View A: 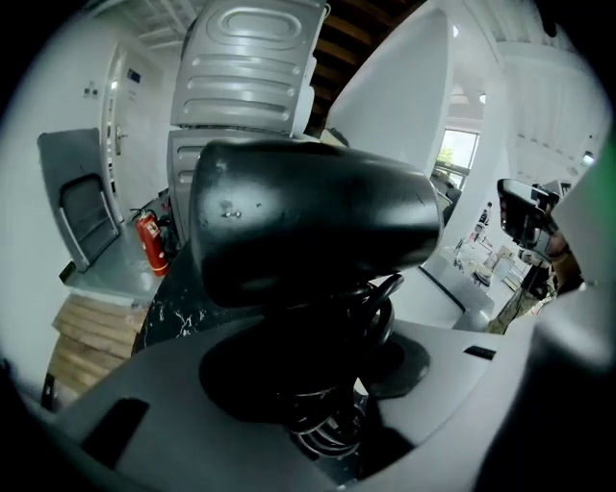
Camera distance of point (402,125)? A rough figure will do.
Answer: 80 centimeters
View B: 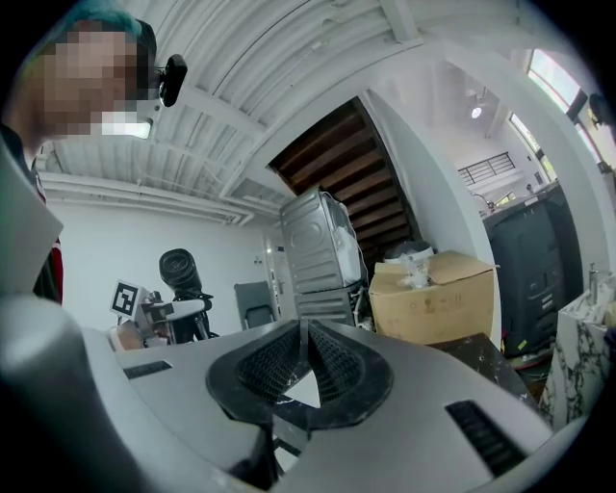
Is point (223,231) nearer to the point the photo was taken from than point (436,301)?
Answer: No
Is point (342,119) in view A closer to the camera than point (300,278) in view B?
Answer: No
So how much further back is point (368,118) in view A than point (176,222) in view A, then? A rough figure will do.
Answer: 60 centimeters
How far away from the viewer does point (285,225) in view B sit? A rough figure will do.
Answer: 135 centimeters
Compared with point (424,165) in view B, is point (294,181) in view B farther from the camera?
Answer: Yes
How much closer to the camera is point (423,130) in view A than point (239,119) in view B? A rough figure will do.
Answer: 38 centimeters
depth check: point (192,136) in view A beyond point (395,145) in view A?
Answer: No
